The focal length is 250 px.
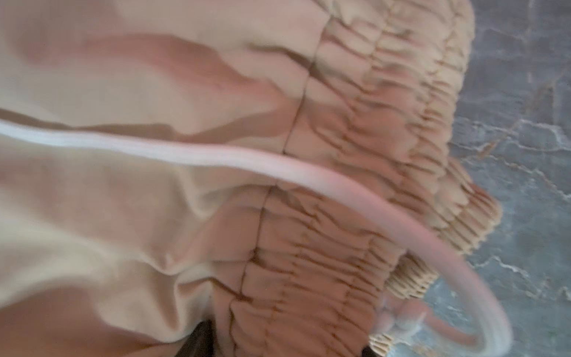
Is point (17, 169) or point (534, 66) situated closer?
point (17, 169)

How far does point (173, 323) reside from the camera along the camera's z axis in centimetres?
8.7

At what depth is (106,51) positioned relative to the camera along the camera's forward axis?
0.285 feet

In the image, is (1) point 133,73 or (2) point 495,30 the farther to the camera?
(2) point 495,30

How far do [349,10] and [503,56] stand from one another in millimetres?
83

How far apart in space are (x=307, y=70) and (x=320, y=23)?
0.013m

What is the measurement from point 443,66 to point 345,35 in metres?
0.030

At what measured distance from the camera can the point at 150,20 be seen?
3.48 inches

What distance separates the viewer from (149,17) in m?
0.088

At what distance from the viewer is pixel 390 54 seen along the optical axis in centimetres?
7.7

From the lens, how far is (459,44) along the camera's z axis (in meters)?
0.079

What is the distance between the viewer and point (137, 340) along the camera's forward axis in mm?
90

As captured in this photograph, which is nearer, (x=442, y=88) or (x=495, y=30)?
(x=442, y=88)

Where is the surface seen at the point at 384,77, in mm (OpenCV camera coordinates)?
(29, -28, 77)

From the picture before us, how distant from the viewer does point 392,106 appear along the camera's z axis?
76 mm

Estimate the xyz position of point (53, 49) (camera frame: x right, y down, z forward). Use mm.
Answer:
(-84, -43, 88)

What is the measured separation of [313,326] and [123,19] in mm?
114
